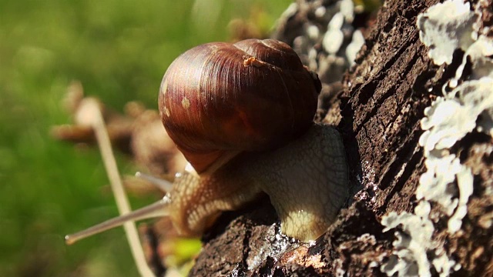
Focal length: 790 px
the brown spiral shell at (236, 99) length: 3.5cm.
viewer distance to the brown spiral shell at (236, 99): 17.0cm.
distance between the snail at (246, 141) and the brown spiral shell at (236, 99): 1.1cm.
